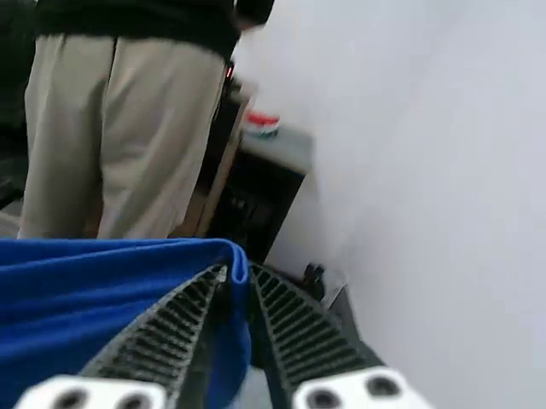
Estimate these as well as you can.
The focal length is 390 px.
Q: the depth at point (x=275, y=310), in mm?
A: 102mm
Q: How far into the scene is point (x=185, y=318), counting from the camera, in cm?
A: 9.8cm
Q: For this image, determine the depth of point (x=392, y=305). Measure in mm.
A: 1075mm
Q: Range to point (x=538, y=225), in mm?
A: 696mm
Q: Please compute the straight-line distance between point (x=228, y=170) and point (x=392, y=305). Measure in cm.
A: 58.7cm
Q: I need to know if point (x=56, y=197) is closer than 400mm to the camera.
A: no
